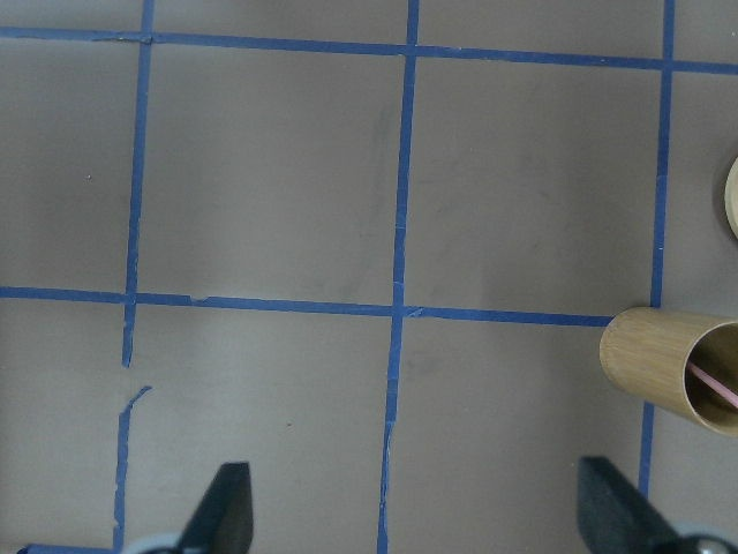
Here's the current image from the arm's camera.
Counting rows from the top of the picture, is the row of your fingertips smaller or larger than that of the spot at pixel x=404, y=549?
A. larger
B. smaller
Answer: B
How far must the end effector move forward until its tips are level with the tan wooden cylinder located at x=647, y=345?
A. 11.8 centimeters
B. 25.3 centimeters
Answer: B
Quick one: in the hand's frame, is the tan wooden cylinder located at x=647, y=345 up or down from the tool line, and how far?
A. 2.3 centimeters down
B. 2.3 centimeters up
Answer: A
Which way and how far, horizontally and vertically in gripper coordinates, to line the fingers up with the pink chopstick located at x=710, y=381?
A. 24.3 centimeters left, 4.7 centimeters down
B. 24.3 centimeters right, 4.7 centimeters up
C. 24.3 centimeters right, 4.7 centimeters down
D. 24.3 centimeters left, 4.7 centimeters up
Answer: C
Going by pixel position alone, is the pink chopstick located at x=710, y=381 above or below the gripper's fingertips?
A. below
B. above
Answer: B
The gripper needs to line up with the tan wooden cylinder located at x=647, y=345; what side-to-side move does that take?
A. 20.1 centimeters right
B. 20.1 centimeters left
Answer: A
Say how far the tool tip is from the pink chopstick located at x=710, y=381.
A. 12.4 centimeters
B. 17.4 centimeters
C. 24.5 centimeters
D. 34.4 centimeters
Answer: D
